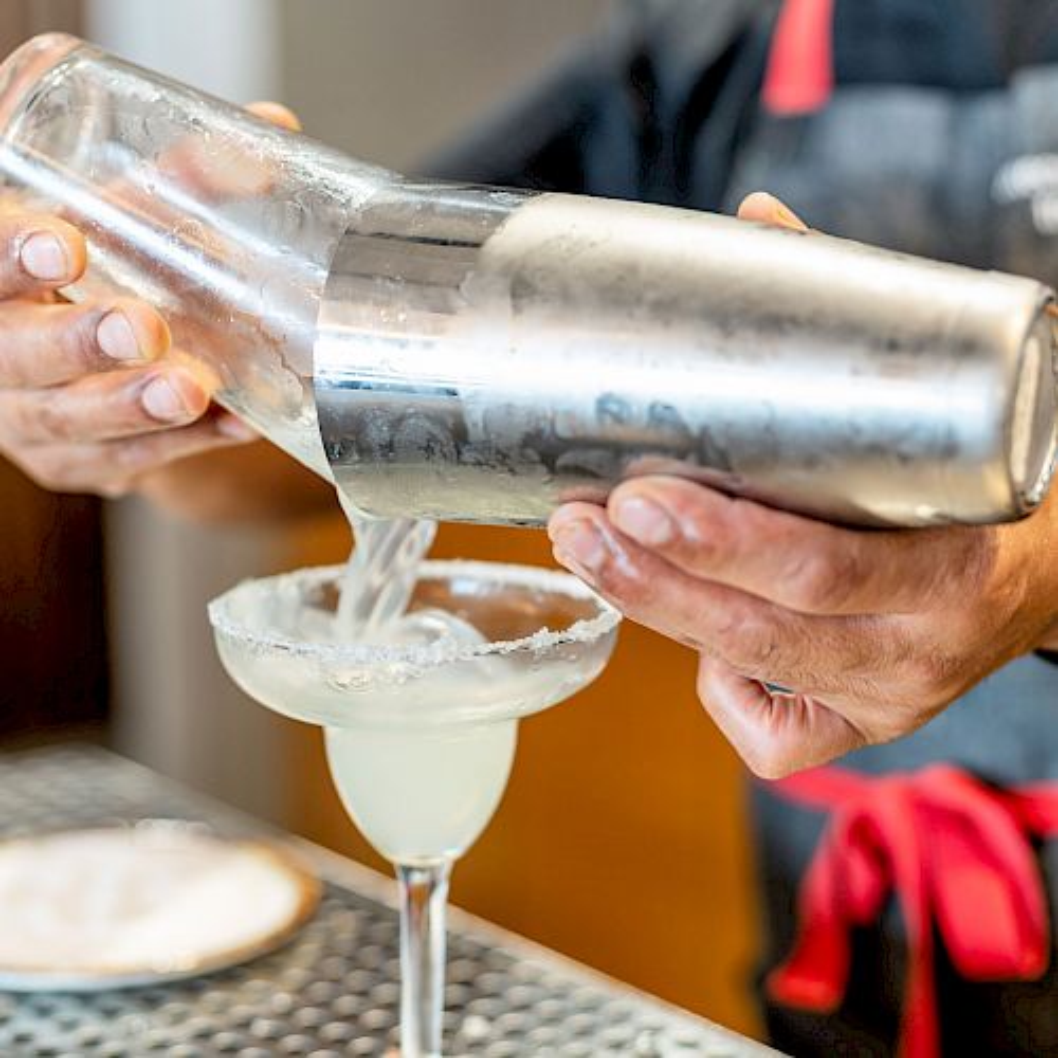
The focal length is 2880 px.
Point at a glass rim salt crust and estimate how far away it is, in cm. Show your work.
Position in the image: (426, 650)
Edges: (210, 621), (616, 612)
Apparent size = sqrt((616 - 210)**2 + (621 - 612)**2) = 406 px
Actual size ~ 11.0 cm
Distance from the camera = focal length * actual size / apparent size = 2880 * 11.0 / 406 = 78.0 cm
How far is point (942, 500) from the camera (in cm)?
60.5
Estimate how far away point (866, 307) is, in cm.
60.3
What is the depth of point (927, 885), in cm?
100.5
